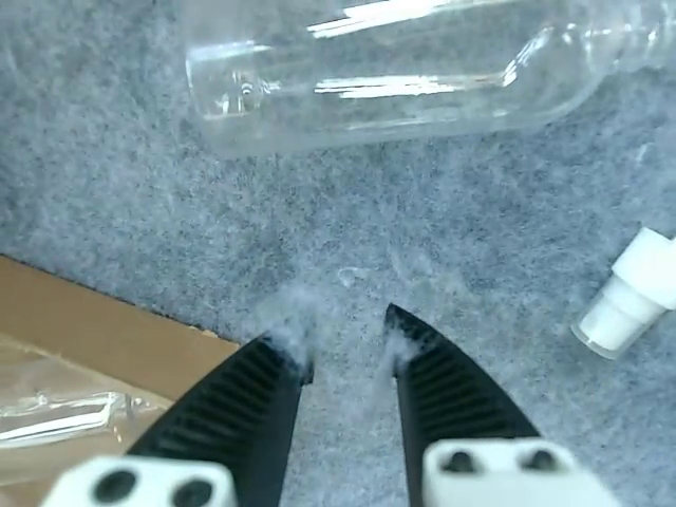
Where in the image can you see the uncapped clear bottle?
(423, 74)

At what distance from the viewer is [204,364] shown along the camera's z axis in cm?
16.1

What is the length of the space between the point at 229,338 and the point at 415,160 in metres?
0.094

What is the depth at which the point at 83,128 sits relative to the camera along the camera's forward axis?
14.5 cm

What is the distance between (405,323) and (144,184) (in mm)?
94

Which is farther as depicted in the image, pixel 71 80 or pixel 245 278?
pixel 245 278

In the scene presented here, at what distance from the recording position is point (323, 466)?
0.208 meters

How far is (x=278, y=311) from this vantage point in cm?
17.3

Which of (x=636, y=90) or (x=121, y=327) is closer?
(x=636, y=90)

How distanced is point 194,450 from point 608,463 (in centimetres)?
18.9

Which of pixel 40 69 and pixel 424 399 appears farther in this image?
pixel 40 69

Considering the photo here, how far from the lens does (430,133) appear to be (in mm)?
142

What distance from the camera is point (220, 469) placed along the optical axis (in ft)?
0.254

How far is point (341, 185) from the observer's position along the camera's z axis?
5.92 inches

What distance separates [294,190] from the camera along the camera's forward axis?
15.2cm

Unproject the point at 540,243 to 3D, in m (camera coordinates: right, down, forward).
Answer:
(0.066, -0.003, 0.157)

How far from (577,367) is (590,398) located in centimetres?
1.8

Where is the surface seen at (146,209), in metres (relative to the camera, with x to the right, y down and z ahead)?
(-0.063, -0.015, 0.157)
